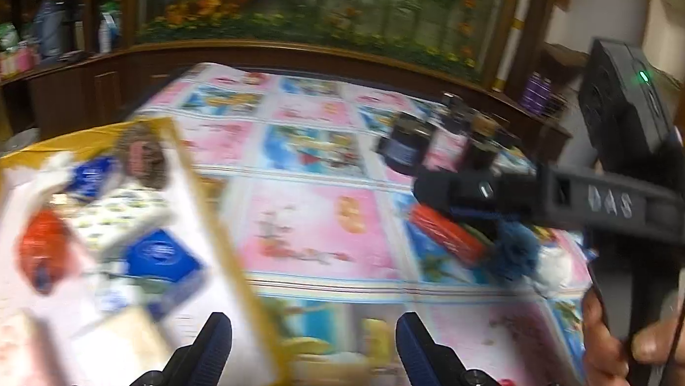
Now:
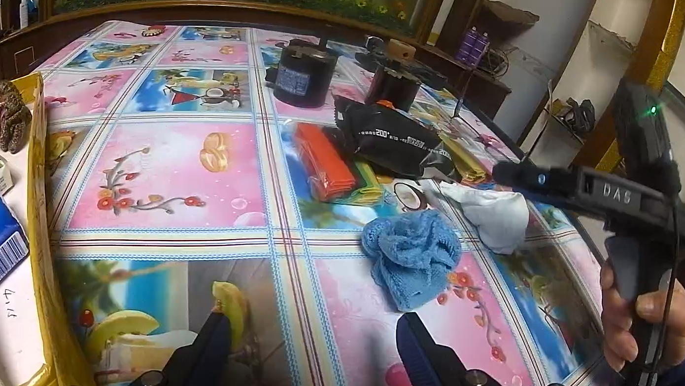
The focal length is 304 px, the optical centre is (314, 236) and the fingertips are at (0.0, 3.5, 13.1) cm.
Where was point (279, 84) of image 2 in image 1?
[389, 154]
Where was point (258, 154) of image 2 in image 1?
[383, 219]
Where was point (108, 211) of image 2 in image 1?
[272, 257]
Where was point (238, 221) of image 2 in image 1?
[377, 274]
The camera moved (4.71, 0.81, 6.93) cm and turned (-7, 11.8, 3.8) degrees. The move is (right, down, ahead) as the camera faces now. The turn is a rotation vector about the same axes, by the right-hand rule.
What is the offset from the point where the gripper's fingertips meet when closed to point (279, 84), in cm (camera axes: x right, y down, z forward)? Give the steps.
In image 1: (389, 154)
Lens distortion: too large to triangulate
Estimated depth ≈ 29.1 cm
Right of the camera ≈ -3.7 cm
Down from the camera ≈ -16.0 cm
Offset = (right, down, depth) - fingertips = (-3.7, -16.0, 29.1) - (0.0, 3.5, 13.1) = (-3.7, -19.5, 16.0) cm
If I closed now, would that point be between the fingertips? no
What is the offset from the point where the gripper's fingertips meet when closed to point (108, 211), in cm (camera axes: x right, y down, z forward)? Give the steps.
In image 1: (272, 257)
Lens distortion: too large to triangulate
Estimated depth ≈ 15.6 cm
Right of the camera ≈ -12.8 cm
Down from the camera ≈ -1.6 cm
Offset = (right, down, depth) - fingertips = (-12.8, -1.6, 15.6) - (0.0, 3.5, 13.1) = (-12.8, -5.1, 2.5) cm
If I closed now, would that point be between the fingertips? no
